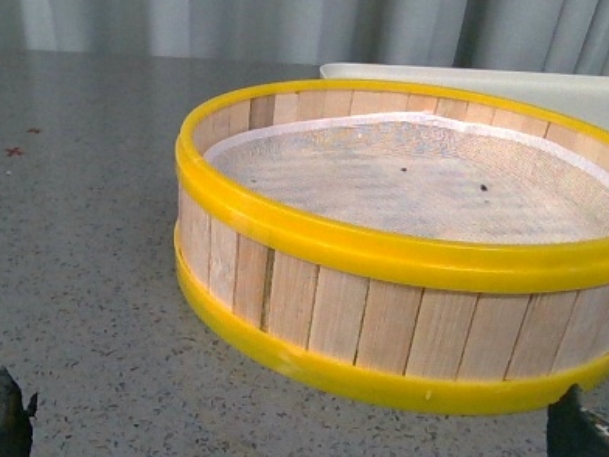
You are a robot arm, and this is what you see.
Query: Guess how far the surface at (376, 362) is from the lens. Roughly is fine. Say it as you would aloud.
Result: nine inches
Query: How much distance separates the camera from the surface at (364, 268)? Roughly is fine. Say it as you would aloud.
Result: eight inches
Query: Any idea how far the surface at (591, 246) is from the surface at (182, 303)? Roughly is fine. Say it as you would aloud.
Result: six inches
